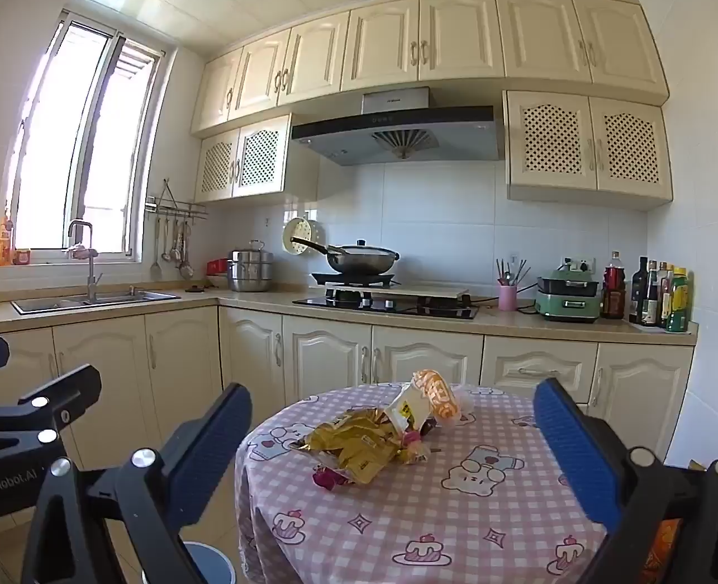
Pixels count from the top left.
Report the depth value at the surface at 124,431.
Approximately 1088 millimeters

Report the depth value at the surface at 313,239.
Approximately 1980 millimeters

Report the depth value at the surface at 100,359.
Approximately 1008 millimeters

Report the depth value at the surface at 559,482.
Approximately 345 millimeters

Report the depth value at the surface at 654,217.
Approximately 1165 millimeters

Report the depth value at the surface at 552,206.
Approximately 1467 millimeters

